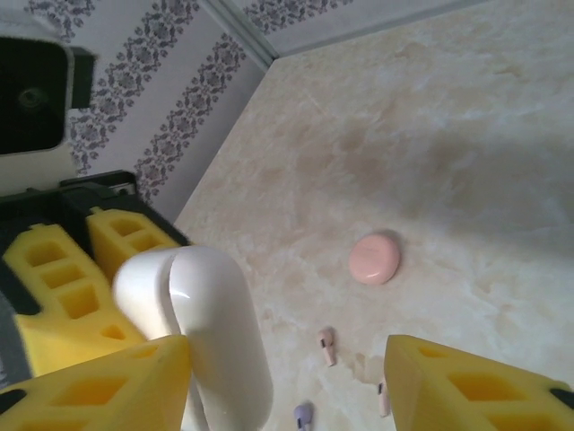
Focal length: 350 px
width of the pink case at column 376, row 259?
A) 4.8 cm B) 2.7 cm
A
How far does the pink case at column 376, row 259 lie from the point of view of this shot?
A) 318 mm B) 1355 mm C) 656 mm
A
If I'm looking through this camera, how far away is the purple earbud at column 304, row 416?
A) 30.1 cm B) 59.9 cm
A
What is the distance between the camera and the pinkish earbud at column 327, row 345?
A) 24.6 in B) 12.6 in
B
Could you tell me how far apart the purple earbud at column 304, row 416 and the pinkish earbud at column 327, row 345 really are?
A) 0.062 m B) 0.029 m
A
